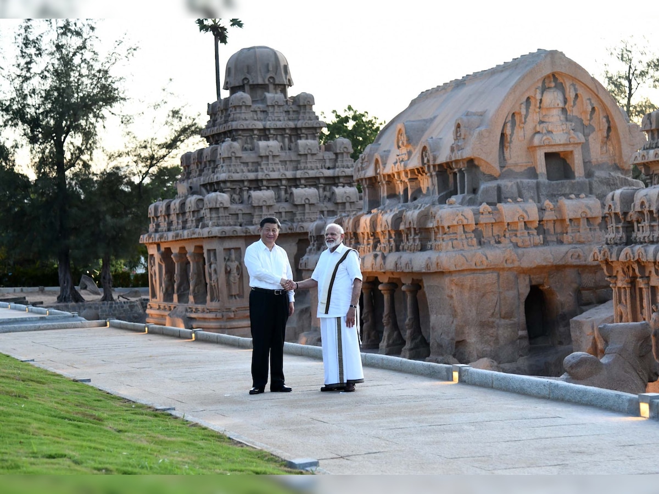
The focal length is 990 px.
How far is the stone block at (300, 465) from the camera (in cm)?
662.1
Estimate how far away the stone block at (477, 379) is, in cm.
1072.7
